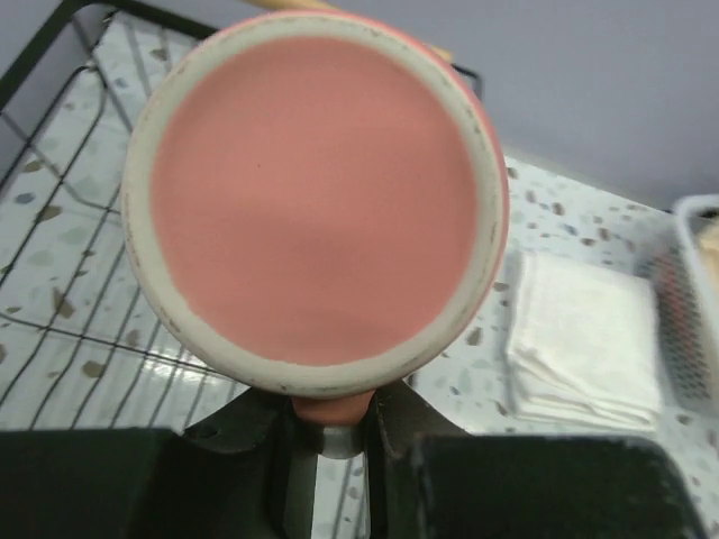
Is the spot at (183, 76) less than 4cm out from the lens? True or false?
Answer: false
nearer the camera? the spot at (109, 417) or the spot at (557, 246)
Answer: spot at (109, 417)
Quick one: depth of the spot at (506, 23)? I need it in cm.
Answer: 44.0
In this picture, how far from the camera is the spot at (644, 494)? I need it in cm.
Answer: 3.1
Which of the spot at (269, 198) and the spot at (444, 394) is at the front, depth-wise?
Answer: spot at (269, 198)
